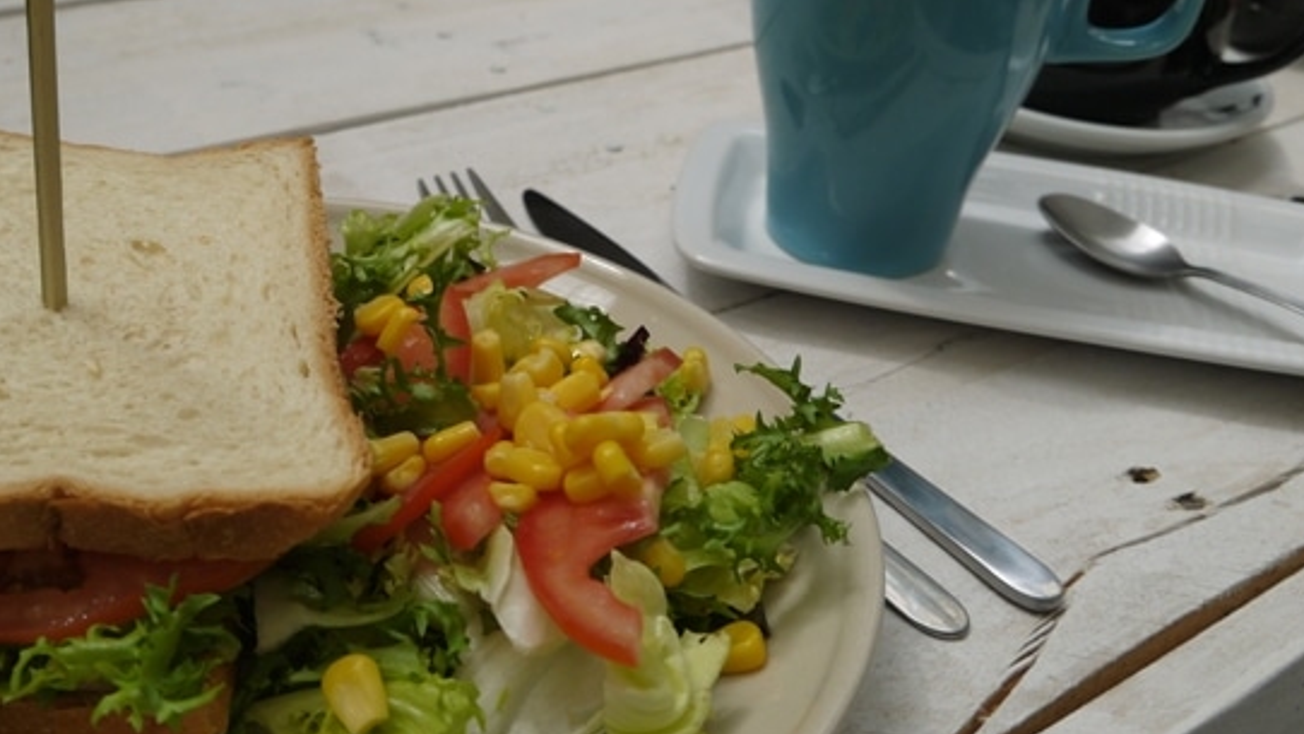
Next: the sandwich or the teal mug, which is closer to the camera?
The sandwich.
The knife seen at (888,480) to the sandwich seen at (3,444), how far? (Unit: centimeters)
Approx. 19 centimetres.
